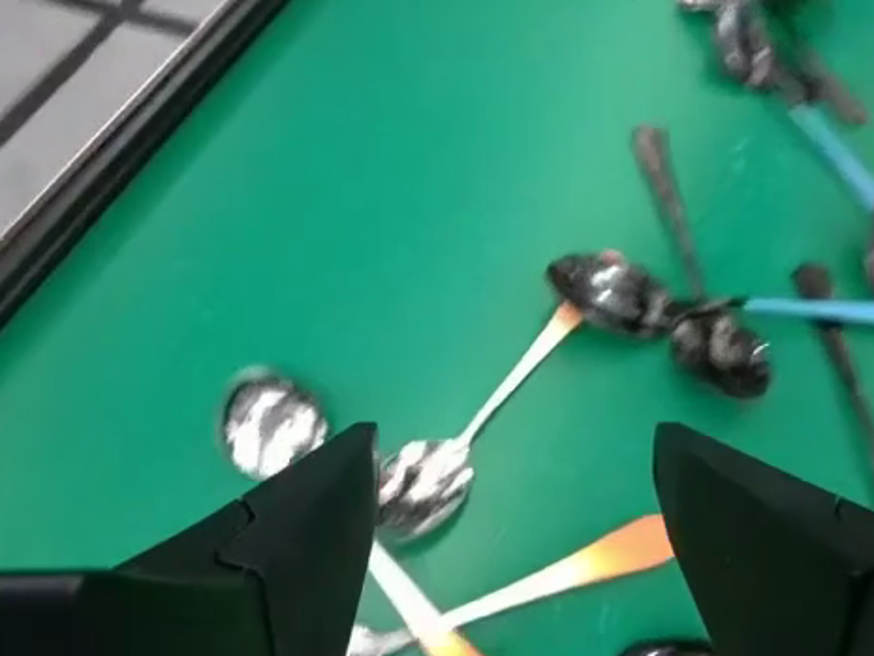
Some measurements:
Identify whether the spoon at (427, 476) is left or right of the gripper in the image. left
Would the gripper still be short of the spoon at (427, 476) after advancing 2 inches in the direction it points? yep
need the TCP aimed at the spoon at (427, 476), camera frame up or down? down
